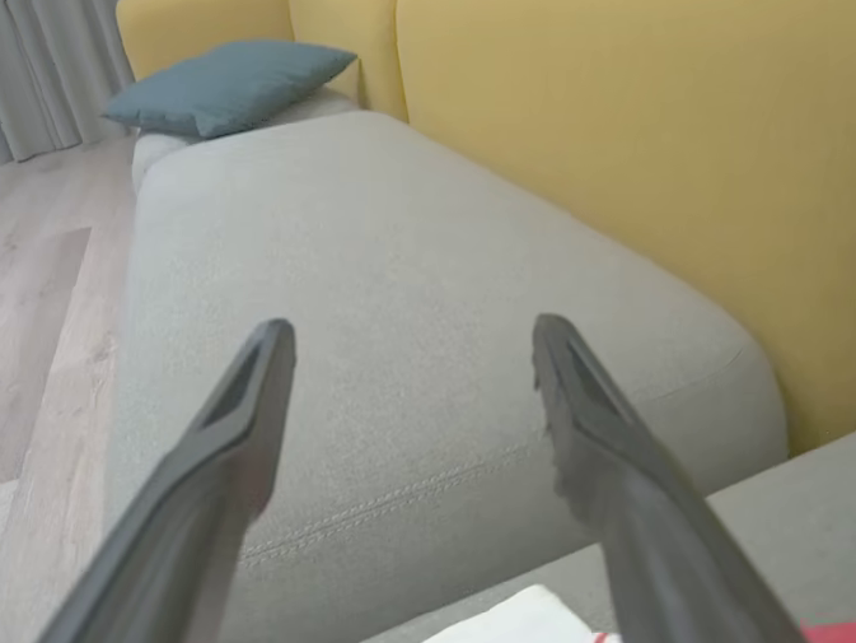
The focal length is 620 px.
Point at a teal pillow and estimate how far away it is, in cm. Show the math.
Pixel: (219, 92)
Edge pixels: (137, 126), (329, 48)
Apparent size = sqrt((329 - 137)^2 + (126 - 48)^2) = 207 px
Physical size: about 49.7 cm
Depth = focal length * physical size / apparent size = 620 * 49.7 / 207 = 148.9 cm
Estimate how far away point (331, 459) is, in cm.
44.0
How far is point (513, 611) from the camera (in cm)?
31.0
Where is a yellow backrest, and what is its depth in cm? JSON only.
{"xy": [823, 69], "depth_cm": 45.5}
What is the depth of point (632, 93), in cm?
66.2
